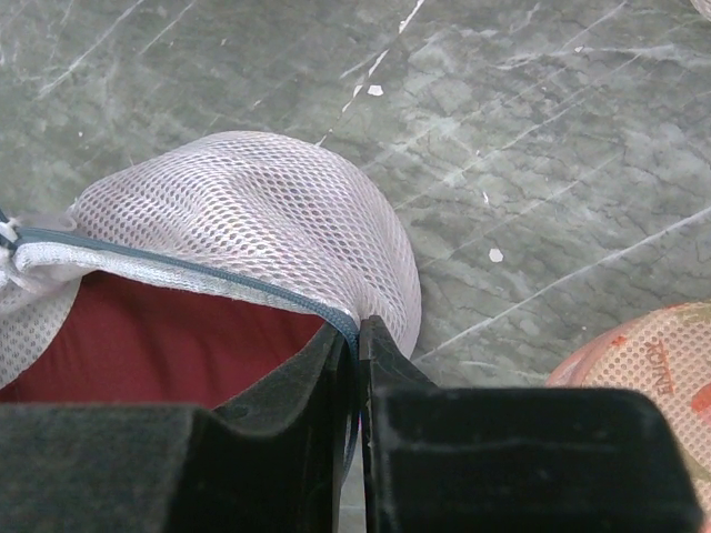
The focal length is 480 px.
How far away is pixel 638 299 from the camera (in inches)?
8.80

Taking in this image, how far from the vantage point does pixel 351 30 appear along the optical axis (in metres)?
0.271

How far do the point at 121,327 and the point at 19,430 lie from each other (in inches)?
7.80

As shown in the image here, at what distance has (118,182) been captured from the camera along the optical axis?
0.191 m

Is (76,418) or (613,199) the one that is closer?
(76,418)

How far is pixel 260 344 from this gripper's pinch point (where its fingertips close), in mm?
74

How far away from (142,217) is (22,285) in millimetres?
62

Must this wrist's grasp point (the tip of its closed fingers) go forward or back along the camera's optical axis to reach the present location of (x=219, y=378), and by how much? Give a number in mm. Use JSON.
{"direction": "forward", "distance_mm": 58}

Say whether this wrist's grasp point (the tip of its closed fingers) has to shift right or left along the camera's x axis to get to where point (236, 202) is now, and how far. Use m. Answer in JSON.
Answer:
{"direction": "left", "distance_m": 0.043}

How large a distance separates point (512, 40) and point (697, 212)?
123mm

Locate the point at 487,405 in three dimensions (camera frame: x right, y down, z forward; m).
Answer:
(0.009, 0.010, 0.033)

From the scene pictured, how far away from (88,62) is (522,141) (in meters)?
0.290

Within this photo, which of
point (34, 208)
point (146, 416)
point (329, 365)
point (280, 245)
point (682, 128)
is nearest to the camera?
point (146, 416)

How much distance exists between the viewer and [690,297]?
0.711 ft

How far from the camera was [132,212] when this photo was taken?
18.3 cm

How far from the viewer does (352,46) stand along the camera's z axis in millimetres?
271

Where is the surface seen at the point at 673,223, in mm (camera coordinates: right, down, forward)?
(150, -20, 219)

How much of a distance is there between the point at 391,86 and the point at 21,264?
192 mm

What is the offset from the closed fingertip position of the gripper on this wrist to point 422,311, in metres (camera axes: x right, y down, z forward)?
(0.035, 0.006, 0.106)

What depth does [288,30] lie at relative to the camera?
0.283 meters

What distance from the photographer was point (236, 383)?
20.5 centimetres

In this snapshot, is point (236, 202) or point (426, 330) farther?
point (426, 330)

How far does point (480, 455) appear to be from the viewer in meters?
0.031

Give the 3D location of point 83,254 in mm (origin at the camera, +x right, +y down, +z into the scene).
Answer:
(-91, -4, 164)

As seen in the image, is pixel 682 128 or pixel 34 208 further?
pixel 34 208

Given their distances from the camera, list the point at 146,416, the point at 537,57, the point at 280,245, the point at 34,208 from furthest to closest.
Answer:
the point at 34,208 > the point at 537,57 > the point at 280,245 > the point at 146,416

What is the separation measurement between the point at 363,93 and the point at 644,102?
0.467ft
